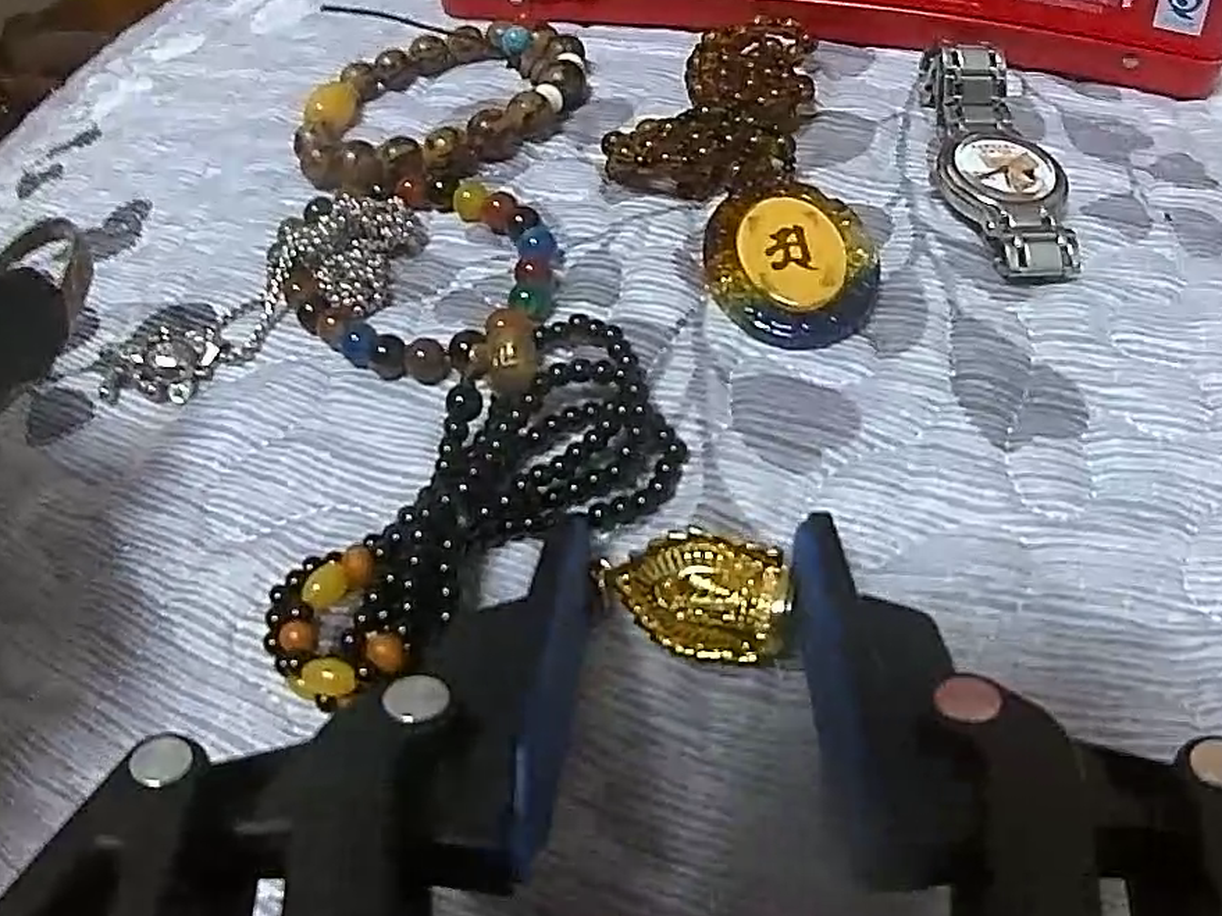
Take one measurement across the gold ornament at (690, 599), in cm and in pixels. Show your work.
Physical size ≈ 1.8 cm
Opposite edges: (679, 654), (705, 532)
Apparent size = √((705 - 679)² + (654 - 532)²) = 125 px
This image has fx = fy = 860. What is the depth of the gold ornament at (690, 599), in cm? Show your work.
Distance = focal length × physical size / apparent size = 860 × 1.8 / 125 = 12.4 cm
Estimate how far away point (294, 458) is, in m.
0.142
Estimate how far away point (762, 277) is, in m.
0.159
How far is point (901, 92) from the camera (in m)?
0.213
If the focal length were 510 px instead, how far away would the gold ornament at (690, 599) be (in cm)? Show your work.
Distance = focal length × physical size / apparent size = 510 × 1.8 / 125 = 7.3 cm
